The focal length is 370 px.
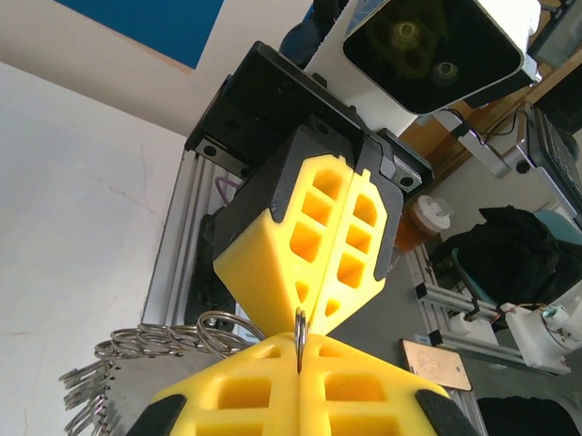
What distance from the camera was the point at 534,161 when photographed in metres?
0.463

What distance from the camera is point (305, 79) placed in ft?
0.438

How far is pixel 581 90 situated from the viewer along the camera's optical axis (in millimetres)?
911

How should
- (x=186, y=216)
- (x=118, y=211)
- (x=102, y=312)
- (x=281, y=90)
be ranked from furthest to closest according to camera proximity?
(x=186, y=216), (x=118, y=211), (x=102, y=312), (x=281, y=90)

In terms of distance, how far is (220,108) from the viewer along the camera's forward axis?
14.5 cm

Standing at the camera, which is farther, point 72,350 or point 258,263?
point 72,350

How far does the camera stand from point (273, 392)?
2.59 inches

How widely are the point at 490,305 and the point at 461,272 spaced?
895 mm

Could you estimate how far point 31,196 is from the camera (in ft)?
1.636

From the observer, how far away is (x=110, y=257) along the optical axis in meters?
0.504

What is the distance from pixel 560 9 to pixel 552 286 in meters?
1.564

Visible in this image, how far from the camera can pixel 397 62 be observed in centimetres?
11.6

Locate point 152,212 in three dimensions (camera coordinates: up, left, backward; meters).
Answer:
(0.008, 0.218, -0.584)

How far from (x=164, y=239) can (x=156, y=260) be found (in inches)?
1.61

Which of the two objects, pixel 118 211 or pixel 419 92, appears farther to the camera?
pixel 118 211

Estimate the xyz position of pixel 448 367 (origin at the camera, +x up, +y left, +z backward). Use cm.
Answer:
(-28.8, -30.4, -70.4)

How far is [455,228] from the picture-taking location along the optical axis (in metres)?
2.148

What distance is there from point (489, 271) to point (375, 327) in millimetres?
1178

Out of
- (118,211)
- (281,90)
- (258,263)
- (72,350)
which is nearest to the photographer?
(258,263)

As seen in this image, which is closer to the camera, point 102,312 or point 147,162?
point 102,312

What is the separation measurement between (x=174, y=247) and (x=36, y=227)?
0.180 m

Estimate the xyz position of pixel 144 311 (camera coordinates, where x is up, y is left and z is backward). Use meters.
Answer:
(-0.123, 0.193, -0.487)

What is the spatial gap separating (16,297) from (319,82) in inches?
17.55
